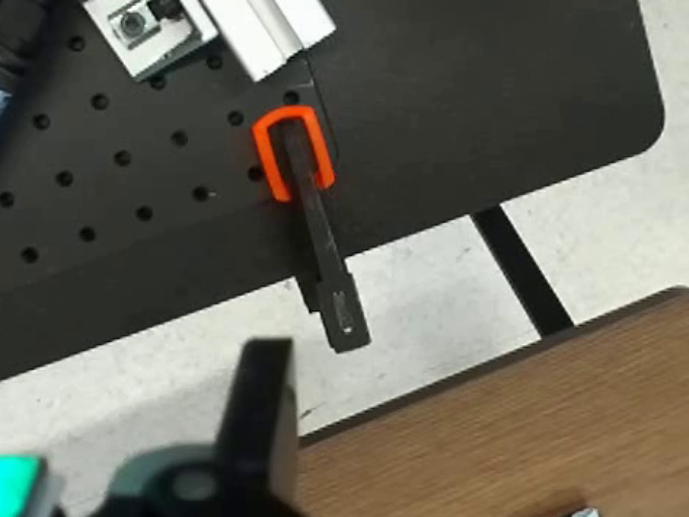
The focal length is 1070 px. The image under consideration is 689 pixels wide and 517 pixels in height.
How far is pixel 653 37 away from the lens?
131.2 centimetres

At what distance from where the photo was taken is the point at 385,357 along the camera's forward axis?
1.33m

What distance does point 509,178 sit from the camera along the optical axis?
0.51 meters

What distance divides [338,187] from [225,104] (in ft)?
0.21

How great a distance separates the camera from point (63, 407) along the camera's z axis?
1.26 metres

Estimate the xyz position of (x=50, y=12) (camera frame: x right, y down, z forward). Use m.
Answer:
(-0.114, -0.096, 0.424)

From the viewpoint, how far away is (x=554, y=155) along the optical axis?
507 mm

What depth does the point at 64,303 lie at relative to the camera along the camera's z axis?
0.49 m

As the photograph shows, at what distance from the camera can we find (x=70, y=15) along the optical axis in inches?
18.17

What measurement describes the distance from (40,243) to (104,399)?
0.82 meters

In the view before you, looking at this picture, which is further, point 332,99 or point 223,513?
point 332,99

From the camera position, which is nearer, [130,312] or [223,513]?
[223,513]

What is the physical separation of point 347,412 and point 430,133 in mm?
881

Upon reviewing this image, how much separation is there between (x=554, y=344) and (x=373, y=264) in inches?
31.15

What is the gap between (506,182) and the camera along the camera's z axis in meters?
0.51

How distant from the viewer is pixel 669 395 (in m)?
0.54

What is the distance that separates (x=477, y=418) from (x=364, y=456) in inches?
2.28

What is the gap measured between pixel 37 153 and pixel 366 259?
2.810 ft

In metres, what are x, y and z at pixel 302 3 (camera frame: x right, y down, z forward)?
(-0.017, -0.108, 0.454)

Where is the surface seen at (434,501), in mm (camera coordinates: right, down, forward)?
(45, 121, 530)
